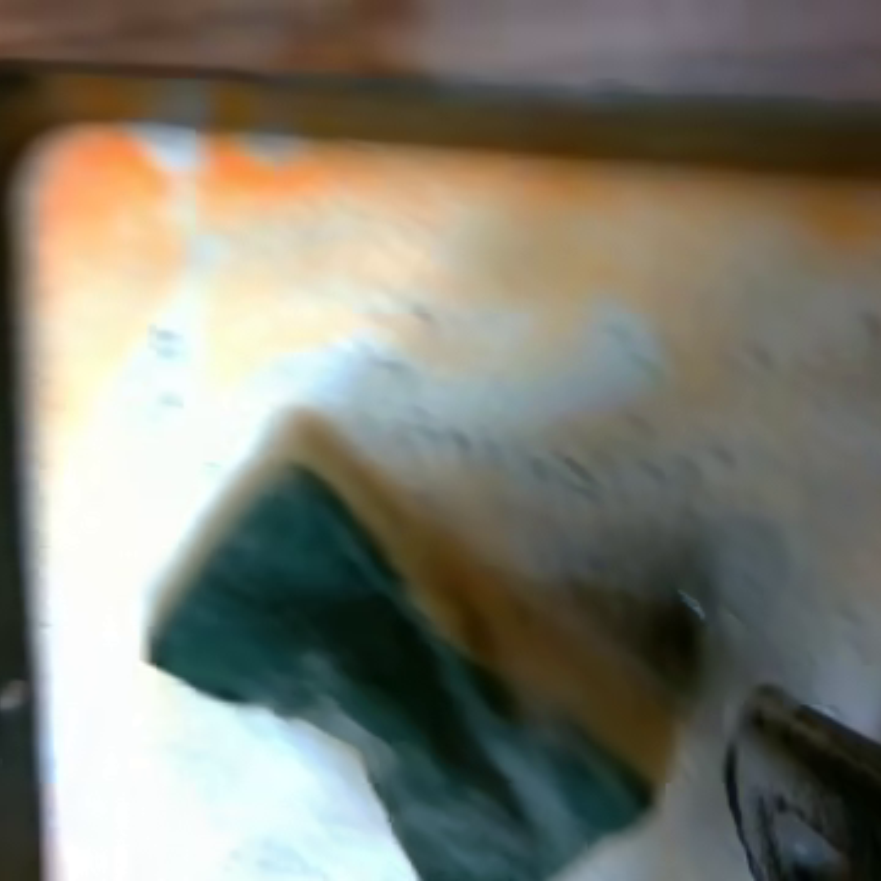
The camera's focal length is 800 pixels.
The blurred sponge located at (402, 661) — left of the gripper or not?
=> No.
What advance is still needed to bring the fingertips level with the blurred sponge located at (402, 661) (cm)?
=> 5.0
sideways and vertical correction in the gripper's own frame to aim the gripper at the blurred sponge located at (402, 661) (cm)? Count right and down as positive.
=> [1.1, 3.2]
